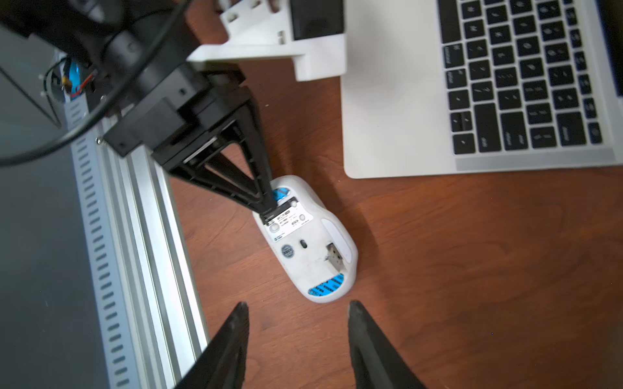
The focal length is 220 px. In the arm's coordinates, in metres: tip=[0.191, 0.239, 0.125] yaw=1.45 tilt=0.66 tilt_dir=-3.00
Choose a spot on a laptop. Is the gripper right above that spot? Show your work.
Laptop: at (481, 85)
Spot straight below the gripper: (323, 276)
Gap right in the image ≈ 0.140 m
Gap up in the image ≈ 0.154 m
Image right, in the arm's axes = (cos(yaw), sin(yaw)) = (cos(1.45), sin(1.45)) = (0.121, 0.993)
Image up, in the arm's axes = (-sin(yaw), cos(yaw)) = (-0.993, 0.121)
Move = gap right × image right + gap up × image up = 0.140 × (0.121, 0.993) + 0.154 × (-0.993, 0.121) = (-0.136, 0.158) m
Target = tip + move = (0.191, 0.239) + (-0.136, 0.158) = (0.055, 0.397) m
Length of the move = √((-0.136)² + 0.158²) = 0.208 m
Lined up (within 0.02 m)? 0.208 ≥ 0.02, so no
